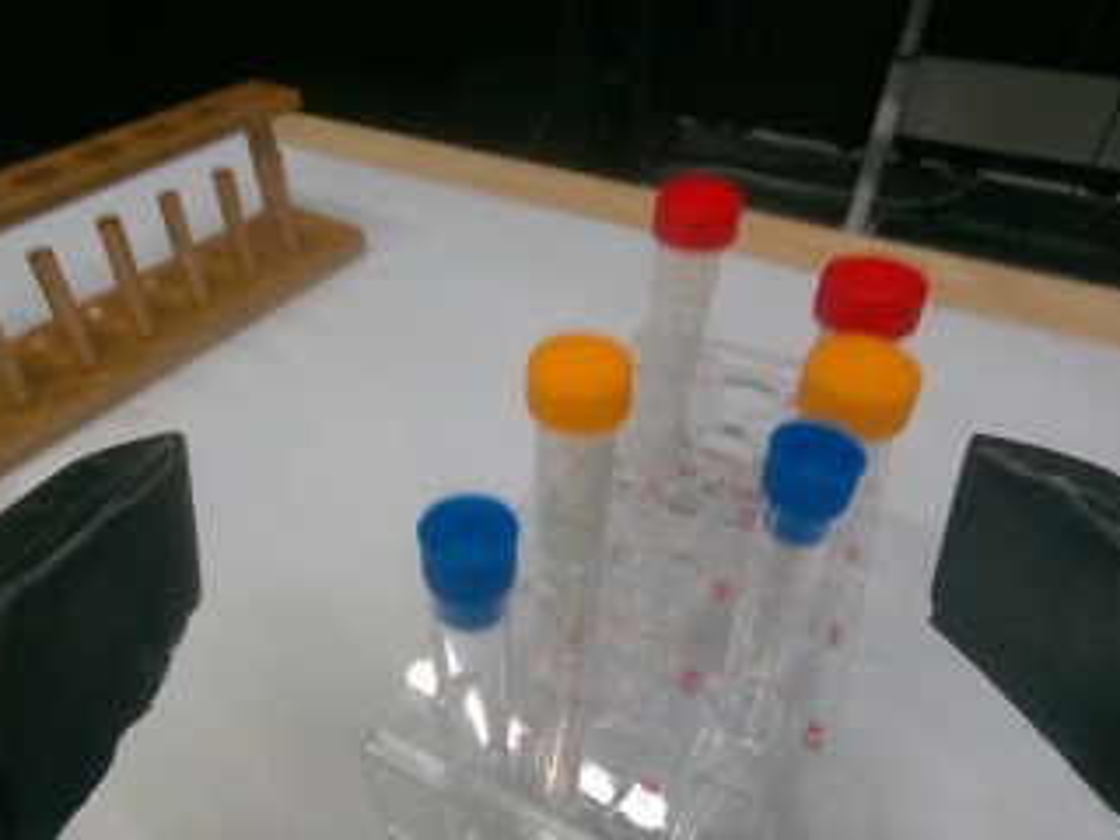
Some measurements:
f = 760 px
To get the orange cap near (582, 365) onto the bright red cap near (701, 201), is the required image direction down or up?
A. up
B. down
A. up
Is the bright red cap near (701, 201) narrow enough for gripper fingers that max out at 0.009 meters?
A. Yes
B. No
B. No
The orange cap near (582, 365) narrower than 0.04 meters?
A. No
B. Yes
B. Yes
